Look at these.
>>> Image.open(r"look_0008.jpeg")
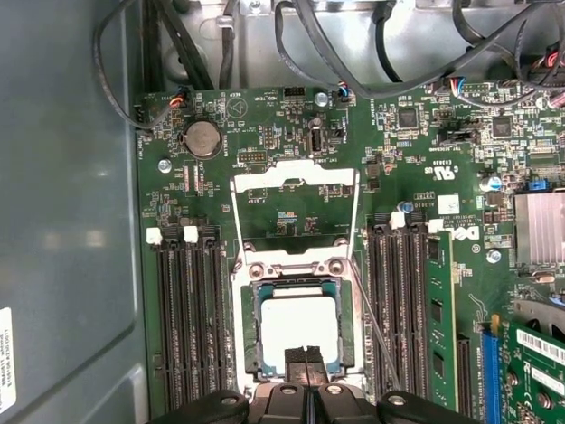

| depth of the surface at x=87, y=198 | 159 millimetres |
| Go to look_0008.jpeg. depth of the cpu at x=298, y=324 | 204 millimetres |
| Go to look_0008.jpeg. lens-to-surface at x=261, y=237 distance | 213 millimetres |
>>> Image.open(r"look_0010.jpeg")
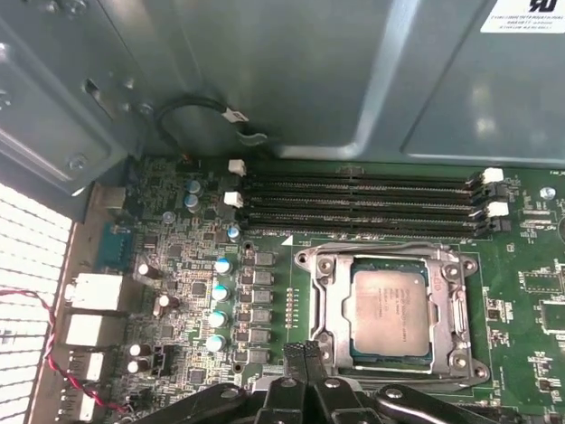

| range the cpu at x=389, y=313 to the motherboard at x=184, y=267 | 116 millimetres |
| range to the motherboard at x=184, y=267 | 207 millimetres |
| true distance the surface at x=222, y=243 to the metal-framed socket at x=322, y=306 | 67 millimetres |
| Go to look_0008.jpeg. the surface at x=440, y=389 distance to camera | 197 millimetres |
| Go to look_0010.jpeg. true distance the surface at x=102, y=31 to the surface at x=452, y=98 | 150 millimetres |
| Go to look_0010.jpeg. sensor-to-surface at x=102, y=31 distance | 135 millimetres |
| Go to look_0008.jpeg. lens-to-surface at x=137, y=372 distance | 204 millimetres |
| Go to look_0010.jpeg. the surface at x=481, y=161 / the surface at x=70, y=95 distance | 218 millimetres |
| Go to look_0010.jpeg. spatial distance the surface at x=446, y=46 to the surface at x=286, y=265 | 131 millimetres |
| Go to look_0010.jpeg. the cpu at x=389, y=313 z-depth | 187 millimetres |
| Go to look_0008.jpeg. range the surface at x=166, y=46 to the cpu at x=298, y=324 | 191 millimetres |
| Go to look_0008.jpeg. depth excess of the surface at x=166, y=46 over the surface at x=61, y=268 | 92 millimetres |
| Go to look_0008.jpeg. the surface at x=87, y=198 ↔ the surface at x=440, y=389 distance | 208 millimetres |
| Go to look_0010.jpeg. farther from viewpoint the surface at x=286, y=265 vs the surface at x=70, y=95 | The surface at x=286, y=265 |
